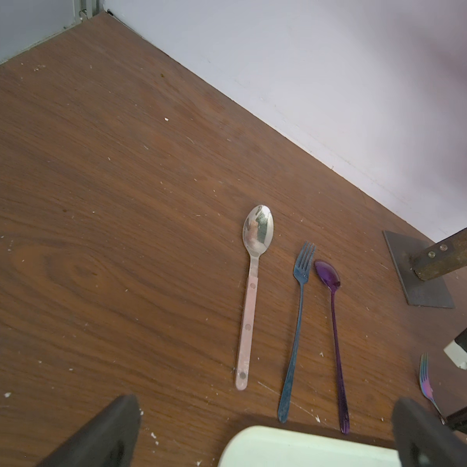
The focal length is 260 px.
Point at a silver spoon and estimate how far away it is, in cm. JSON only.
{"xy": [258, 222], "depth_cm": 35.3}
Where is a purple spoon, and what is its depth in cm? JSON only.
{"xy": [326, 271], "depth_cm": 39.2}
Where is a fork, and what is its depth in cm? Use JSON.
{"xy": [302, 266], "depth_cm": 38.5}
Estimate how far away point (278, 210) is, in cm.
43.4
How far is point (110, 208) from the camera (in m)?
0.293
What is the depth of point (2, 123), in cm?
28.4
